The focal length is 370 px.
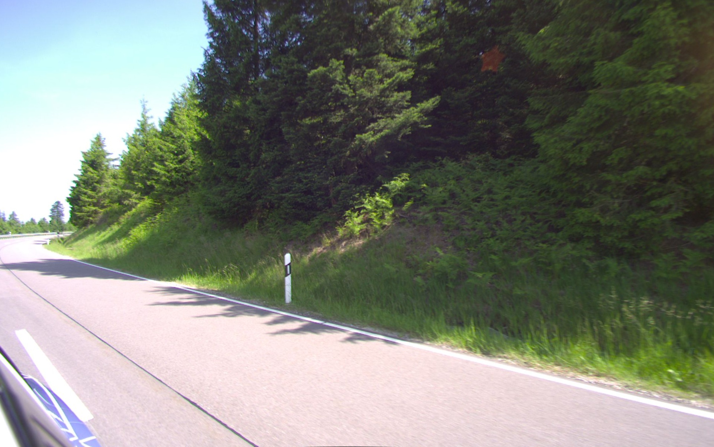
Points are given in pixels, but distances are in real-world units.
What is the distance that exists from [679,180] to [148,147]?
134ft

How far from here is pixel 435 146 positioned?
1527cm

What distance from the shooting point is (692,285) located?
18.4ft

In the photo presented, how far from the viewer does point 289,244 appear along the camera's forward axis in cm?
1295

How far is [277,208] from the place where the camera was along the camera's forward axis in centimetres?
1589

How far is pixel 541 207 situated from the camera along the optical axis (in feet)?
26.9

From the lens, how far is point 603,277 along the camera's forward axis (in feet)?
20.8

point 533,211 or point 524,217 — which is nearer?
point 524,217

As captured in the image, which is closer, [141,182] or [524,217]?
[524,217]

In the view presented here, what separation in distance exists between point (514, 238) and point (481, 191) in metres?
2.40

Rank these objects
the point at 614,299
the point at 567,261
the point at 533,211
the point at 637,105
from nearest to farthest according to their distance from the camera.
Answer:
the point at 637,105
the point at 614,299
the point at 567,261
the point at 533,211

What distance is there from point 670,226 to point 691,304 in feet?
4.79

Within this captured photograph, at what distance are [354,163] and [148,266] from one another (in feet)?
32.2

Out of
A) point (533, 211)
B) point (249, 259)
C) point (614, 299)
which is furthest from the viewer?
point (249, 259)

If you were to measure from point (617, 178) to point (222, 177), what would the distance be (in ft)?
43.4

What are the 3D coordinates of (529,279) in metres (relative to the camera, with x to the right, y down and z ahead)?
(3.34, 1.04, 6.96)

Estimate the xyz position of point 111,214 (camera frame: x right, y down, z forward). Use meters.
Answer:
(-24.68, -0.76, 38.15)

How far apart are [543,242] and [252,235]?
11.0m

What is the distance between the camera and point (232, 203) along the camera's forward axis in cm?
1500

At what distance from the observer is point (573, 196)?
7.49m

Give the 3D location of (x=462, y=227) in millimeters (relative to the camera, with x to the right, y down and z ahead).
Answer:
(2758, 130, 9255)

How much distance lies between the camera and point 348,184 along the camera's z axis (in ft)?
38.0

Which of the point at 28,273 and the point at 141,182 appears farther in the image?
the point at 141,182
